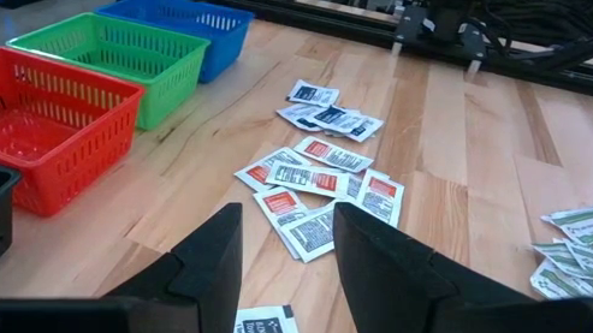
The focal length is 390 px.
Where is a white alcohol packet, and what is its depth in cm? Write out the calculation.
Location: (313, 147)
Opposite edges: (301, 143), (366, 168)
Apparent span = √((366 - 301)² + (168 - 143)²) = 70 px
True span ≈ 6.1 cm
Depth = focal length · true span / apparent span = 390 · 6.1 / 70 = 34.0 cm
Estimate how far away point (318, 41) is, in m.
0.577
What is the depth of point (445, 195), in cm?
31.6
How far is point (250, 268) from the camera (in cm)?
24.1
